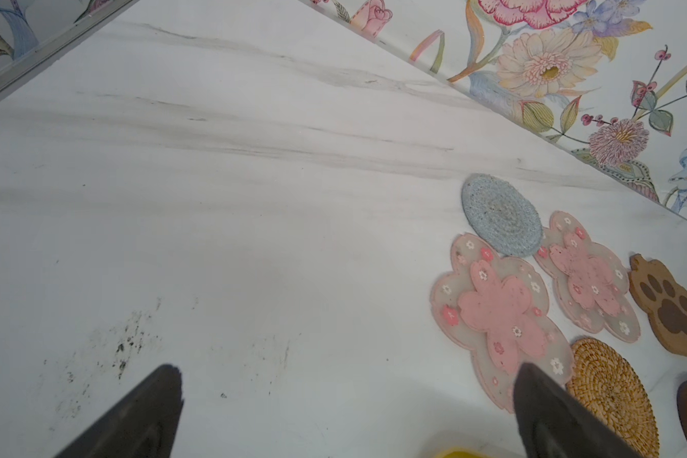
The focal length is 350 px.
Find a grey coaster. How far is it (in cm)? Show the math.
Position in the image: (501, 214)
Edge pixels: (465, 183), (537, 248)
Span in pixels = √((537 - 465)² + (248 - 183)²) = 97 px
Real span ≈ 10.8 cm
Distance = focal length × real span / span in pixels = 350 × 10.8 / 97 = 39.0 cm
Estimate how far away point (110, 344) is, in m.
0.22
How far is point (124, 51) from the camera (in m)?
0.33
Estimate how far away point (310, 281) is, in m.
0.29
